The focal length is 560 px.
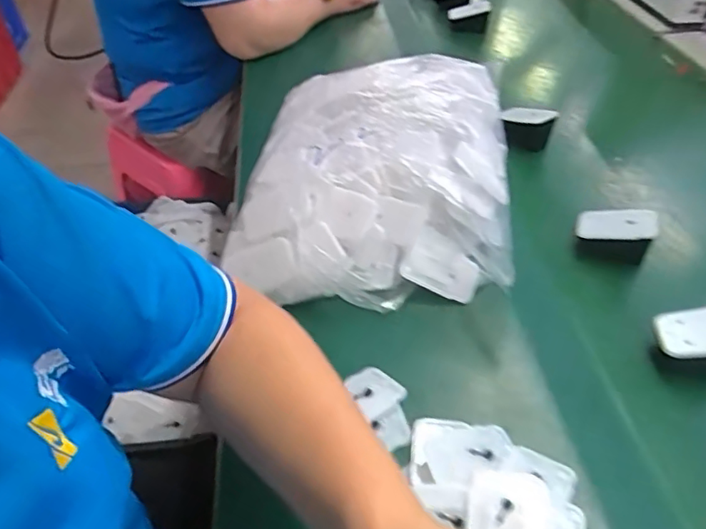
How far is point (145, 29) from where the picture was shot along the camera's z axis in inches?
34.47

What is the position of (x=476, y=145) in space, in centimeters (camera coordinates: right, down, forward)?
(12.2, -11.7, 54.9)

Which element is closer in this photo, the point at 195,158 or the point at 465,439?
the point at 465,439

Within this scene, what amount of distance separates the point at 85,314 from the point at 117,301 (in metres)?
0.016

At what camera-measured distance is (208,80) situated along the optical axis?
0.914 m

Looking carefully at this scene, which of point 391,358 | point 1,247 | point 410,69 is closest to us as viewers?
point 1,247

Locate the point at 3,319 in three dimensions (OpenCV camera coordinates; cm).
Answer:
(-14.1, 2.2, 23.2)

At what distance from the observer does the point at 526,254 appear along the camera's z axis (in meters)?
0.565

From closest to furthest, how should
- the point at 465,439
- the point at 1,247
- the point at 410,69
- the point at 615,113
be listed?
the point at 1,247 < the point at 465,439 < the point at 410,69 < the point at 615,113

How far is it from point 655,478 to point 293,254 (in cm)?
32.4

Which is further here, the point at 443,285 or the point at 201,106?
the point at 201,106

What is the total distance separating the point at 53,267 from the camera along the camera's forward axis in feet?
0.794

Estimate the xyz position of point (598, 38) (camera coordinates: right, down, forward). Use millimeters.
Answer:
(450, -415, 1015)

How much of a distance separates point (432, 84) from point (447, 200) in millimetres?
137

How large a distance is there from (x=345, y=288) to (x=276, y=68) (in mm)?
527

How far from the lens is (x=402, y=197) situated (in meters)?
0.515

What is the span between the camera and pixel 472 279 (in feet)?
1.667

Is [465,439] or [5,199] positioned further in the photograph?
[465,439]

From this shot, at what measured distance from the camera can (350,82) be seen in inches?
22.82

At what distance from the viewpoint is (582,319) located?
49.0 cm

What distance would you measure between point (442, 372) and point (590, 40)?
84.5 cm

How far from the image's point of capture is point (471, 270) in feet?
1.676

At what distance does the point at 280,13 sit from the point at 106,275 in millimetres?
728
